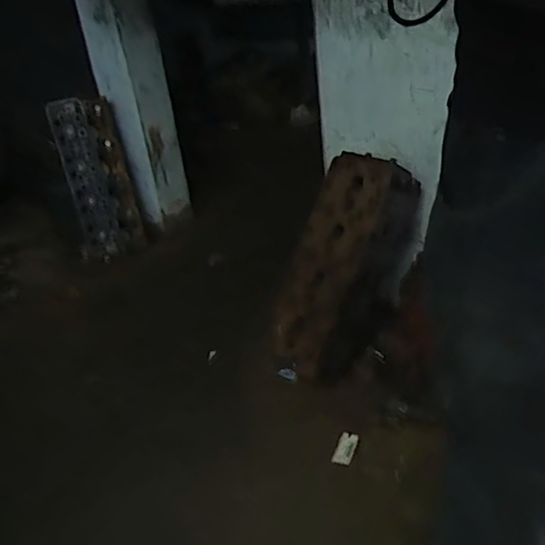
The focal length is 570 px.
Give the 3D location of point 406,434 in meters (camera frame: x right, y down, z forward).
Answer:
(0.257, 0.311, 1.105)

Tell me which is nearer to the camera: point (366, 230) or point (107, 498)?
point (107, 498)

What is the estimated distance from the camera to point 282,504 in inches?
47.65

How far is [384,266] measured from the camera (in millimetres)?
1336

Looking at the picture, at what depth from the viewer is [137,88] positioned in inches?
96.32

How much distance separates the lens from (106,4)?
2.585 meters

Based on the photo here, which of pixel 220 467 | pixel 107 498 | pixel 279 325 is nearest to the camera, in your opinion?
pixel 107 498

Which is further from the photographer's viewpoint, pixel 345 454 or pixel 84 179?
pixel 84 179

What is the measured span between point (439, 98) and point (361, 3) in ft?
0.926

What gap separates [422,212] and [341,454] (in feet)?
1.869

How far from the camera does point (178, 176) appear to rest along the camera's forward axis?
95.55 inches

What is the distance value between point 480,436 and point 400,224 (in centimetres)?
91.9

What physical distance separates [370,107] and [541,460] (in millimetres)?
1066

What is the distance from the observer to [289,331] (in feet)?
4.228

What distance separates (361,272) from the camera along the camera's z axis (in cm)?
127.2

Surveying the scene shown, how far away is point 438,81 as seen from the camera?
3.943ft

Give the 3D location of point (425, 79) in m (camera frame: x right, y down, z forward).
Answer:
(0.323, -0.410, 1.216)

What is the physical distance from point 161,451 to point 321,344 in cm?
40.2

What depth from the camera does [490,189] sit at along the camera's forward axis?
0.392 meters

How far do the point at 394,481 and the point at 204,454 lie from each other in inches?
14.90

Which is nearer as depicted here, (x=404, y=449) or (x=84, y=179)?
(x=404, y=449)

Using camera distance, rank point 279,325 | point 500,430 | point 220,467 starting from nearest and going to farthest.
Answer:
point 500,430 < point 220,467 < point 279,325

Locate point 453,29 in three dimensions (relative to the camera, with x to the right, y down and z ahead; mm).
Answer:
(360, -484, 1144)
